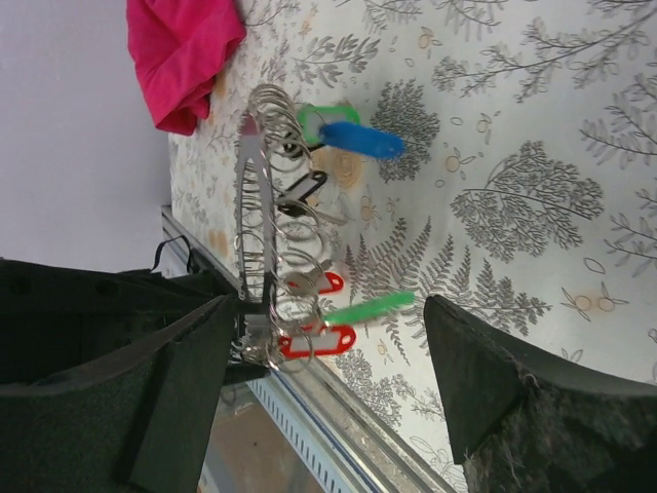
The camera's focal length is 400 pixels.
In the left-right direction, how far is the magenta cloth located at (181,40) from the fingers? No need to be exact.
18 centimeters left
